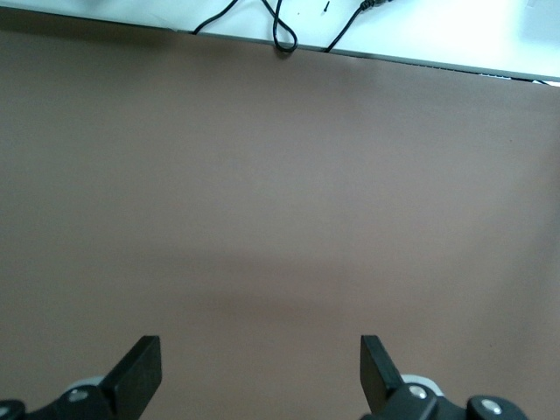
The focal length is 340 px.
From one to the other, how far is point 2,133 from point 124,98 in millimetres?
210

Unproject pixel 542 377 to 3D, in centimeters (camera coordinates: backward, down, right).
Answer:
(-58.0, 28.2, 44.6)

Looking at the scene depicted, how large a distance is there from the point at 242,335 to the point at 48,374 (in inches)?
13.23

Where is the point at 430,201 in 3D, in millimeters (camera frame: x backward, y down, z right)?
(-567, -20, 247)

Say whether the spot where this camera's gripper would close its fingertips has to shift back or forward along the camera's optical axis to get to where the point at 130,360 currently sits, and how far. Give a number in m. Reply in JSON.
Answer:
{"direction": "back", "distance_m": 0.038}

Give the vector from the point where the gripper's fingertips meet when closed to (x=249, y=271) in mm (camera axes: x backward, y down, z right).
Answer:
(-403, 34, -45)

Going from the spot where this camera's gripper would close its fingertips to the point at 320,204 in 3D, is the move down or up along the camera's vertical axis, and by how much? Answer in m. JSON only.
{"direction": "up", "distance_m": 0.078}

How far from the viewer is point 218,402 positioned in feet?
1.887

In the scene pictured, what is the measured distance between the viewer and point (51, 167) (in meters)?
0.558

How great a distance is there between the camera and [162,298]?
56.8 cm

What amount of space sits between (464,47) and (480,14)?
6.0 centimetres

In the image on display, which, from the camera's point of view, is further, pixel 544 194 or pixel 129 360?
pixel 544 194

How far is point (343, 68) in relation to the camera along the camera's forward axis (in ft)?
1.832

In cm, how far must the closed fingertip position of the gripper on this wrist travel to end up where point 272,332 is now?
43.1

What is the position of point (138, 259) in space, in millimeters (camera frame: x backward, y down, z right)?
(-565, 76, -241)

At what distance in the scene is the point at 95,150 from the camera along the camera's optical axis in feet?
1.831

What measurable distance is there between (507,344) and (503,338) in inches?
0.52

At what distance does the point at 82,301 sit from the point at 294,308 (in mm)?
357

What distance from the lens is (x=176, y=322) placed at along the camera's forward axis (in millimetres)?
570

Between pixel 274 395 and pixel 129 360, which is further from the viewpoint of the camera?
pixel 274 395

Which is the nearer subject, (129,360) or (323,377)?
(129,360)

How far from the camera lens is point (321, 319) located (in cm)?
57.2

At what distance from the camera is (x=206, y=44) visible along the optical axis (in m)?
0.555

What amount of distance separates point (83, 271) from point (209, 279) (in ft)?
0.697

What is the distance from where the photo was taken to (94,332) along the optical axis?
569 mm
